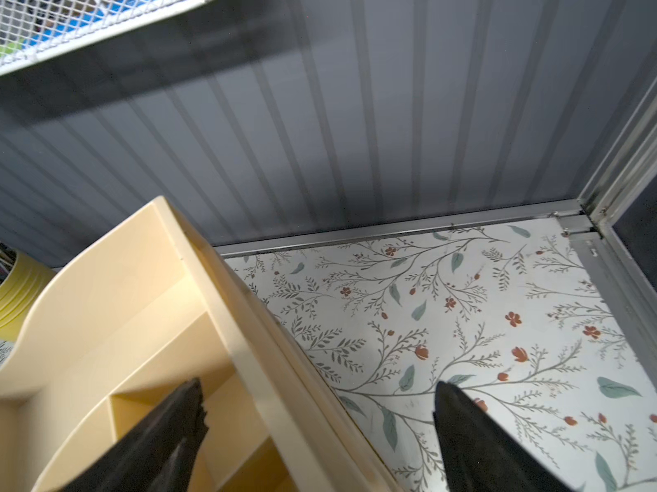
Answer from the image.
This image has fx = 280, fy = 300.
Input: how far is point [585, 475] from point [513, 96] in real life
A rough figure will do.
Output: 36 cm
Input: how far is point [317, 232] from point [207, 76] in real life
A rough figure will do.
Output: 28 cm
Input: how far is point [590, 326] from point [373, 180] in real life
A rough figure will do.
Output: 30 cm
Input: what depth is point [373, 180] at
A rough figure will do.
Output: 42 cm
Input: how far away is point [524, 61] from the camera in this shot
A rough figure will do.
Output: 29 cm
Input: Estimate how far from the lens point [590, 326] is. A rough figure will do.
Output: 32 cm
